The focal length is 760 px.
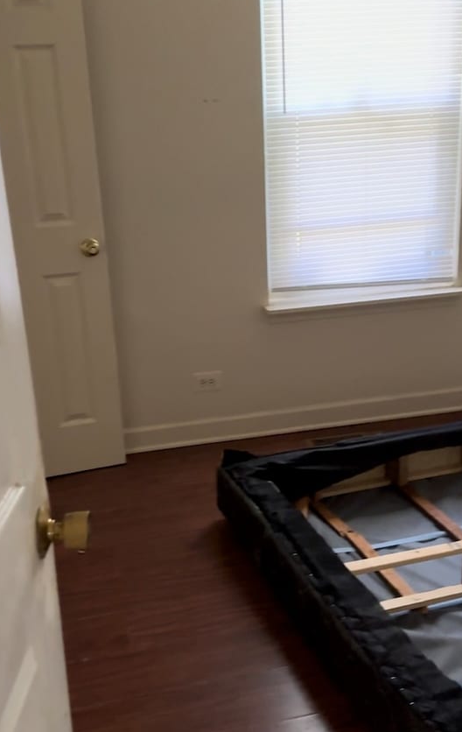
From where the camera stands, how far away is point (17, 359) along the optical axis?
3.11ft

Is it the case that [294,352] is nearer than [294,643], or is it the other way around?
[294,643]

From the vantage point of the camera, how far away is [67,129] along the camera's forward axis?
119 inches

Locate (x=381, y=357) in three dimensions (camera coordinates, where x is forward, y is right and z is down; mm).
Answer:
(3778, 749, -40)

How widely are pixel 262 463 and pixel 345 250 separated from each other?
1.31m

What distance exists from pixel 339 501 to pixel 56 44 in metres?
2.04

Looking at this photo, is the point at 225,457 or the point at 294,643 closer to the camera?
the point at 294,643

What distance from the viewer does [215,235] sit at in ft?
11.3

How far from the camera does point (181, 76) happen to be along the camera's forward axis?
127 inches

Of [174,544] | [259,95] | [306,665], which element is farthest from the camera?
[259,95]

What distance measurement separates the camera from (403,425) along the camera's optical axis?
12.3 feet

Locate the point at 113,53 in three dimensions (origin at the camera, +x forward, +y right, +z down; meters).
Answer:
(3.14, -0.48, -1.26)

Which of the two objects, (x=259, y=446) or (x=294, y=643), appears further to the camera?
(x=259, y=446)

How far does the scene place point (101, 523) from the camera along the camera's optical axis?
2.89 m

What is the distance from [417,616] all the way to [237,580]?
60 centimetres

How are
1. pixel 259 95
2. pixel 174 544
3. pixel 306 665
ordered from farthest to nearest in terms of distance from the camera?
1. pixel 259 95
2. pixel 174 544
3. pixel 306 665

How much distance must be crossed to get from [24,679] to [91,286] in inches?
95.6

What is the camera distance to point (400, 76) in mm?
3476

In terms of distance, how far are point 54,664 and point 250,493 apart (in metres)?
1.52

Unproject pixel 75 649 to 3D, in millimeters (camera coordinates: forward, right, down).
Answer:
(2185, -451, 823)

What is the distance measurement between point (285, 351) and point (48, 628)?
267cm

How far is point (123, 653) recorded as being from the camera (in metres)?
2.16

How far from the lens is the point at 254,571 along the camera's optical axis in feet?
8.30
